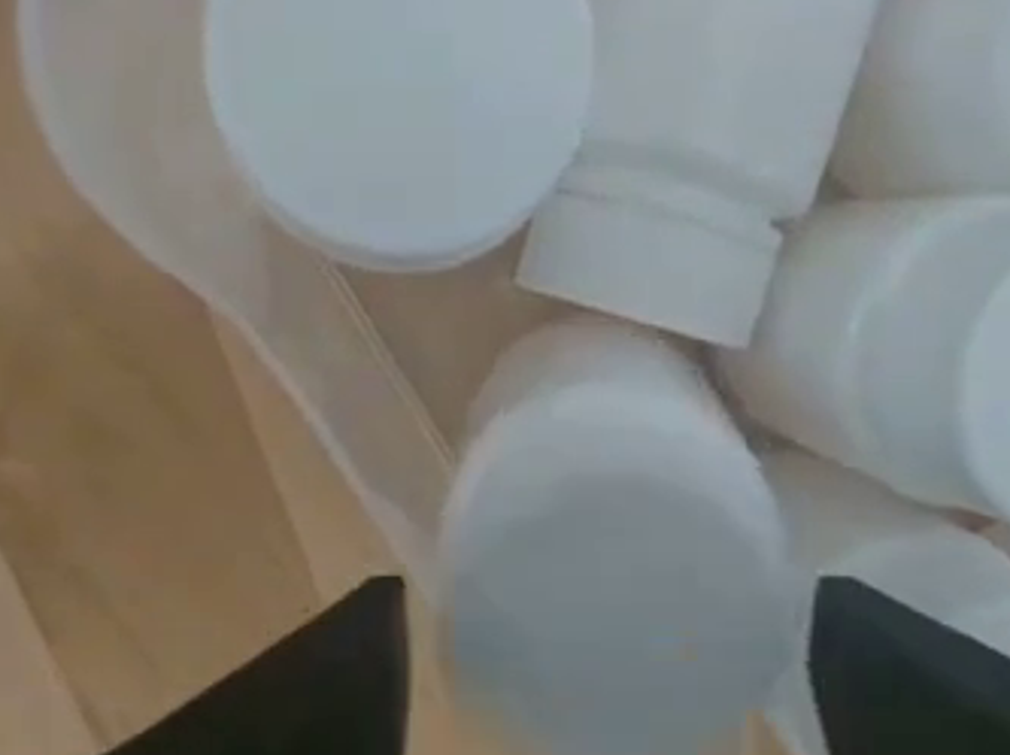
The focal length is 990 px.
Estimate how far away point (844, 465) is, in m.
0.141
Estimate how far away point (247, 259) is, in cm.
16.3
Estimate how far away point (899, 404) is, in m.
0.118
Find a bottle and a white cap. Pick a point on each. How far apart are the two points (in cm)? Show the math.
Bottle: at (735, 13), depth ≈ 12.7 cm
White cap: at (398, 40), depth ≈ 9.1 cm
Difference in the image plane ≈ 4.4 cm
Depth difference = 12.7 - 9.1 = 3.6 cm
Straight-line distance = √(difference in the image plane² + depth difference²) = √(4.4² + 3.6²) = 5.7 cm
